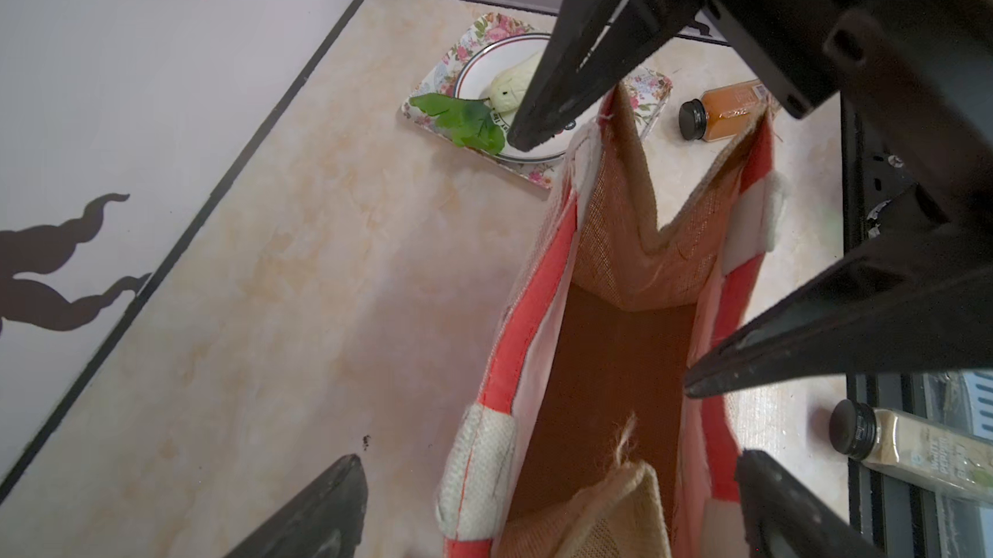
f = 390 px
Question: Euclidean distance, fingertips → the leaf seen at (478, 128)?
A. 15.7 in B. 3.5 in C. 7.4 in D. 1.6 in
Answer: A

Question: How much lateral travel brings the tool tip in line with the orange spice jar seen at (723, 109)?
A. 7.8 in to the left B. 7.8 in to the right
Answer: B

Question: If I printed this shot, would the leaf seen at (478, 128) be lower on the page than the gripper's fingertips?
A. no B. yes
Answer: A

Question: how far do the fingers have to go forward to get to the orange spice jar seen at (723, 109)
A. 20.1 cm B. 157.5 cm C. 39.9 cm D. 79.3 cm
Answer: C

